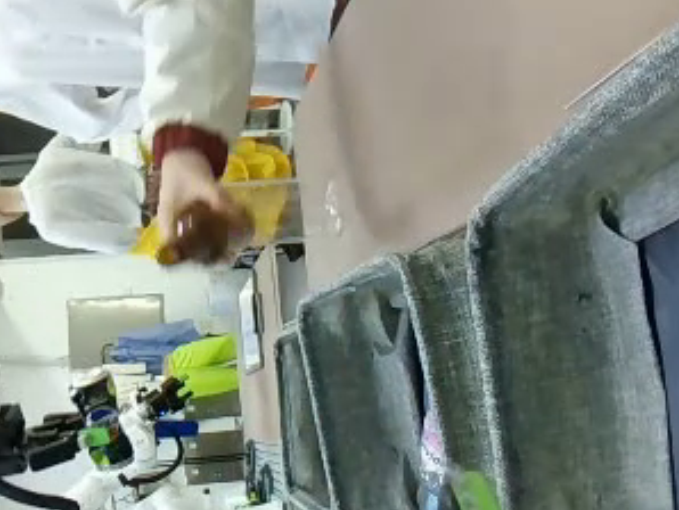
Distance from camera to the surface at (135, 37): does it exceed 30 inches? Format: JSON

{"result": true}

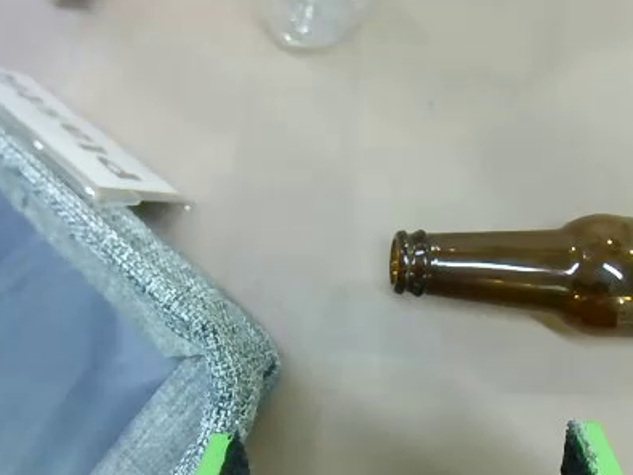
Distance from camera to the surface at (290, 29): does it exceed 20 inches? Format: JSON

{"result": false}

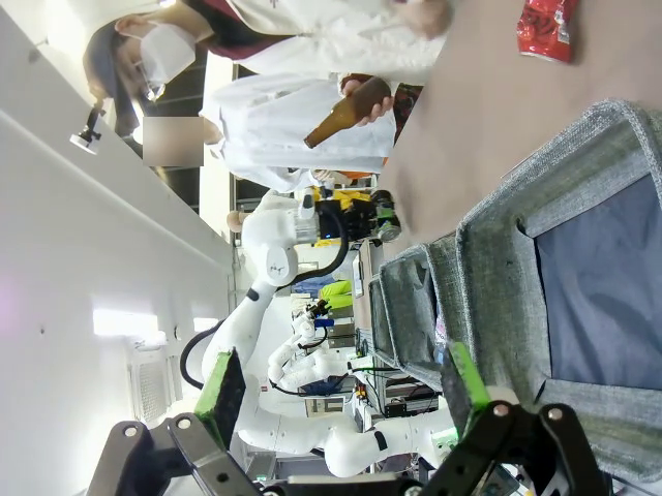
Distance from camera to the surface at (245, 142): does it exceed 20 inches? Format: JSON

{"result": true}

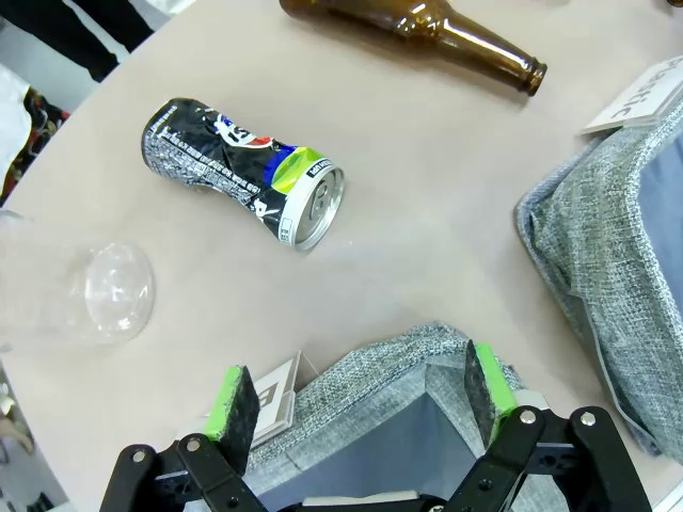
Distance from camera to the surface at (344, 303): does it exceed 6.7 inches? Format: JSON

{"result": true}

